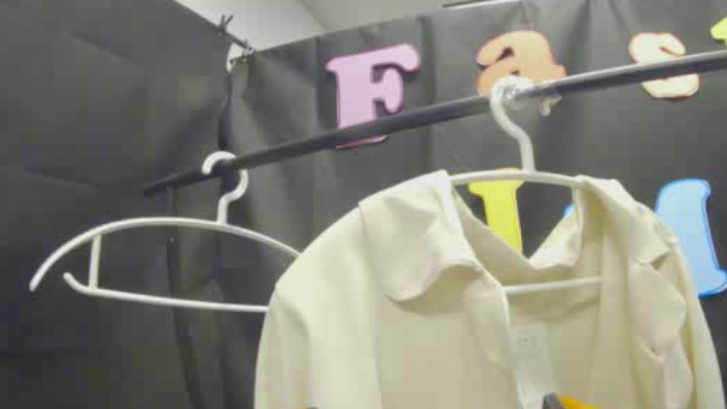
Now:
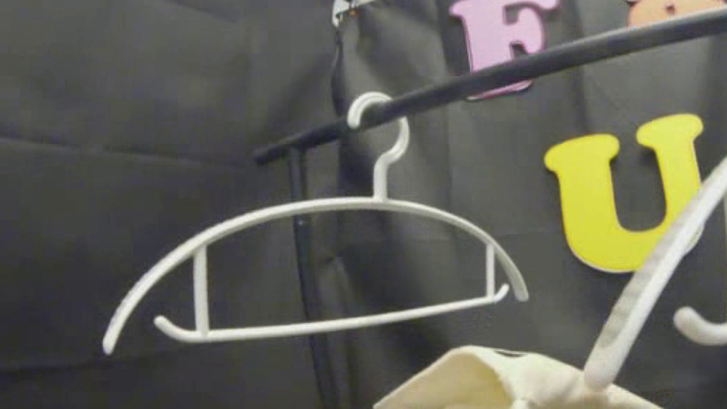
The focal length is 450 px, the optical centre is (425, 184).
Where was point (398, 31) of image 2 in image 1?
[281, 82]
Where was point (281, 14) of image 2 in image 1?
[180, 59]
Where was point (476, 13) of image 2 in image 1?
[348, 70]
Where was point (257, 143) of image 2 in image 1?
[148, 175]
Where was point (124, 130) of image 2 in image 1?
[42, 156]
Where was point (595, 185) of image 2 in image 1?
hidden
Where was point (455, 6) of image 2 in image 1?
[331, 62]
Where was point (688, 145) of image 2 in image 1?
[511, 195]
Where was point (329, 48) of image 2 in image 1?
[220, 93]
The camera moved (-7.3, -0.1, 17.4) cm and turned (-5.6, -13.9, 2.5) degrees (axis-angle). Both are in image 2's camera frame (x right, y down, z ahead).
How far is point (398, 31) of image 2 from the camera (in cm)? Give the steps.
In image 1: (281, 82)
Lens distortion: too large to triangulate
Depth ≈ 121.5 cm
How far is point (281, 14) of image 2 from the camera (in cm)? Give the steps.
In image 1: (180, 59)
Lens distortion: too large to triangulate
Depth ≈ 113.9 cm
